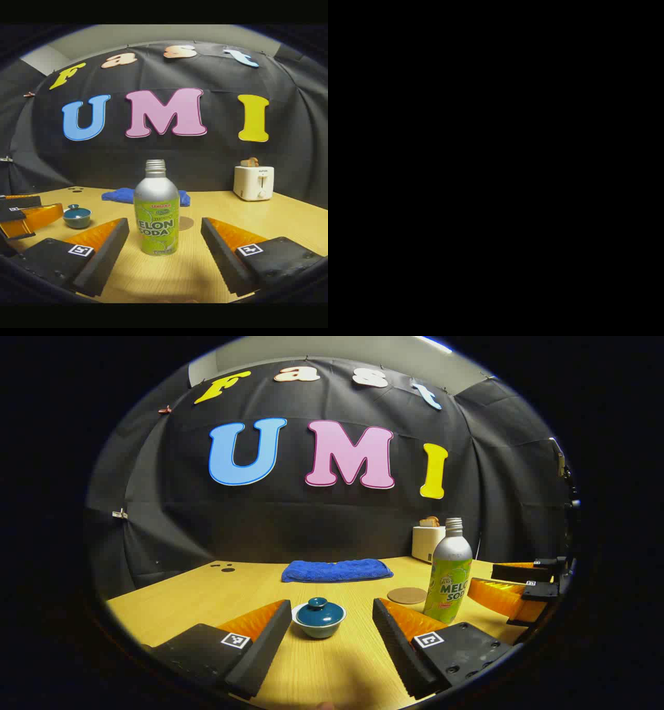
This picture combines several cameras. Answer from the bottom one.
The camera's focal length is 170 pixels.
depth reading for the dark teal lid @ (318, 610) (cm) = 19.5
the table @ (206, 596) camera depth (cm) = 28.7
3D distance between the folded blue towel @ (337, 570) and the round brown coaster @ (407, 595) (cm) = 24.9
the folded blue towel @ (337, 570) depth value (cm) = 51.3
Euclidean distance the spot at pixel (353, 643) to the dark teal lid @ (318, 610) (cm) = 7.7
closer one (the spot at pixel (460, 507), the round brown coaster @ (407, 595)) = round brown coaster @ (407, 595)
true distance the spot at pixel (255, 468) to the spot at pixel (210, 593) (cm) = 49.6
